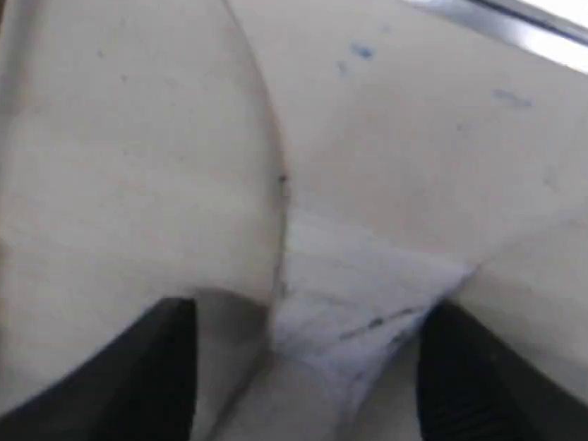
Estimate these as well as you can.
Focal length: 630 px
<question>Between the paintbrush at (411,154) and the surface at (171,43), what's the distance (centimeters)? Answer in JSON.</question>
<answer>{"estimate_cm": 4.7}</answer>
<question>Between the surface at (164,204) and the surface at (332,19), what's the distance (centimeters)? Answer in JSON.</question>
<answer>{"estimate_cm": 4.5}</answer>
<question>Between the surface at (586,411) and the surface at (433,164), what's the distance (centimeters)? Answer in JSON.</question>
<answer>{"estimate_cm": 4.6}</answer>
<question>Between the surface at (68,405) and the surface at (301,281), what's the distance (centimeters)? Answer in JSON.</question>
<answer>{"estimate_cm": 4.9}</answer>
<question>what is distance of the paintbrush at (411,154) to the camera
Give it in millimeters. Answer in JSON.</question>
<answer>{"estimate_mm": 109}</answer>
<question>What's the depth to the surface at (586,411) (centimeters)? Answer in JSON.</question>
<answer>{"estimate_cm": 8.0}</answer>
